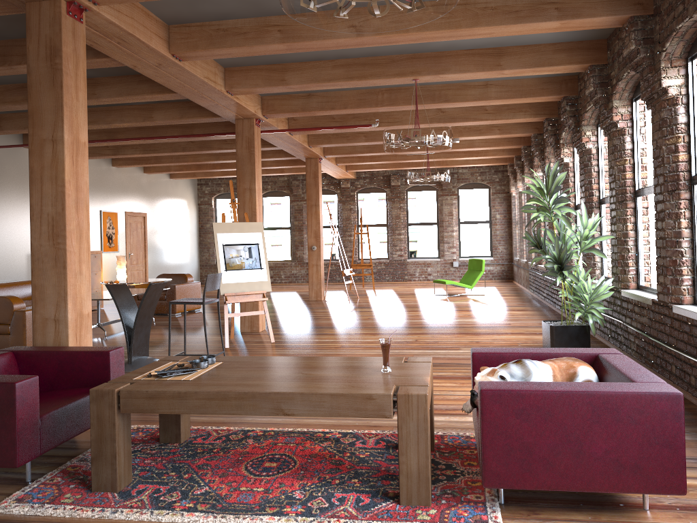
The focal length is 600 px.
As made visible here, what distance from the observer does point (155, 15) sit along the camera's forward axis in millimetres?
5508

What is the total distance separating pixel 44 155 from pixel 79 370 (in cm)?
156

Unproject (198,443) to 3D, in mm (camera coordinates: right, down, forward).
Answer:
(-957, 1338, 3843)

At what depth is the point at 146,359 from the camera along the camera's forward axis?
638 centimetres

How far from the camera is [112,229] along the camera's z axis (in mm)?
13715

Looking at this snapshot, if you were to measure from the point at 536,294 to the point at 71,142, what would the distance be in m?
10.2

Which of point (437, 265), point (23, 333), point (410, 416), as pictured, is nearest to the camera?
point (410, 416)

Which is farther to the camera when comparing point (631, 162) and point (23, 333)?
point (23, 333)

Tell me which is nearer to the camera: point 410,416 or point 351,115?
point 410,416

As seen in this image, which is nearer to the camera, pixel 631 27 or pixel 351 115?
pixel 631 27

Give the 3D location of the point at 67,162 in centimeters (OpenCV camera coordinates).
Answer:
(-202, -51, 435)

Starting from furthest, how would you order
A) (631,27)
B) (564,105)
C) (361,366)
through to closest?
(564,105) → (631,27) → (361,366)

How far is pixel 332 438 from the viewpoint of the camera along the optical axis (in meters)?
3.87

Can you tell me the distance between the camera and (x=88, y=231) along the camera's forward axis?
4.58m

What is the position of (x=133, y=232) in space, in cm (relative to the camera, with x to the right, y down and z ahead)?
(-524, -3, 1473)

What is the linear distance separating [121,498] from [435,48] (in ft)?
17.8

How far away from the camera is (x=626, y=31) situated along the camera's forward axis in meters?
5.25

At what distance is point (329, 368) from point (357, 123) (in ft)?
22.7

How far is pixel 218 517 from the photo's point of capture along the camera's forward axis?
2800 mm

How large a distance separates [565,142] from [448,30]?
465cm

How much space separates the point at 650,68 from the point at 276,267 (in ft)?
46.3

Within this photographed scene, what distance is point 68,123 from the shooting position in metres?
4.37

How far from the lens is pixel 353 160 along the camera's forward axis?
47.2 ft
